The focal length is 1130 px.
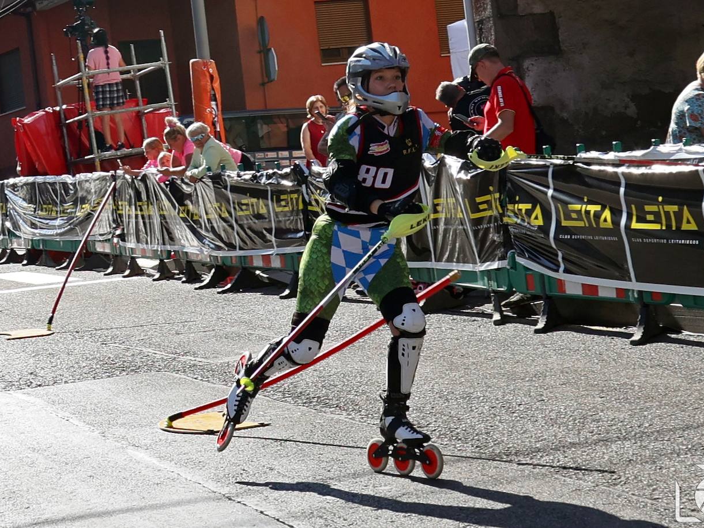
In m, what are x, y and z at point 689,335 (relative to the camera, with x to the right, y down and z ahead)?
(2.42, 0.51, 8.09)

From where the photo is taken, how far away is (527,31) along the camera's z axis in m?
15.1

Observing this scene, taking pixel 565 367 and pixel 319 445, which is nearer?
pixel 319 445

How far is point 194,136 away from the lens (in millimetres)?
13897

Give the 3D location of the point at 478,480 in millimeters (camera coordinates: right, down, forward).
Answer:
(563, 965, 5047)

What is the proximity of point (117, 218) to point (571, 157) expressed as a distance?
9.58 meters

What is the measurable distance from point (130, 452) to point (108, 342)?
4.03 m

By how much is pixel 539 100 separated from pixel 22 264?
924 cm

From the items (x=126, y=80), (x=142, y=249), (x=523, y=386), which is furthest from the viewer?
(x=126, y=80)

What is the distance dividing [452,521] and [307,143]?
10163 mm

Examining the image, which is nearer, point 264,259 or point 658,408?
point 658,408

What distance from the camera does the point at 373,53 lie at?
5.37 metres

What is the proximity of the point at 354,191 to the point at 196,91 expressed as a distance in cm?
1168

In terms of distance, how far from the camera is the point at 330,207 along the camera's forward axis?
5576mm

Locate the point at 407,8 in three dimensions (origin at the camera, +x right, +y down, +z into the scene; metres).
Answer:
(1.44, -6.63, 29.47)

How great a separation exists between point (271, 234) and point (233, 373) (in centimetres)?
496

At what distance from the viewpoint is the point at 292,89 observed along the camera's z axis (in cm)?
2856

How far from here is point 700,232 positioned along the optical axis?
749 cm

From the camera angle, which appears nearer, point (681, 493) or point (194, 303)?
point (681, 493)

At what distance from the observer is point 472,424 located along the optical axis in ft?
20.0

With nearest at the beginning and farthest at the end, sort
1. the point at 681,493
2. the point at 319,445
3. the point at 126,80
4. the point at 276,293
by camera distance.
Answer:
the point at 681,493 → the point at 319,445 → the point at 276,293 → the point at 126,80

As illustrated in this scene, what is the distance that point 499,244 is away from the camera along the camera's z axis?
9444mm

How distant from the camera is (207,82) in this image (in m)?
16.7
